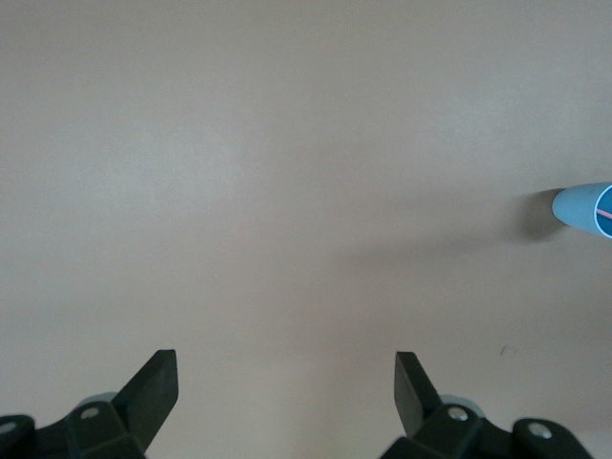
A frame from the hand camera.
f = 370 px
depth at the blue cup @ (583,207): 20 in
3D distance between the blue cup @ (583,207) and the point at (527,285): 6 in
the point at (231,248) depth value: 23 in
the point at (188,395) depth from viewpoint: 25 in
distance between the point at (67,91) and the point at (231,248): 13 in
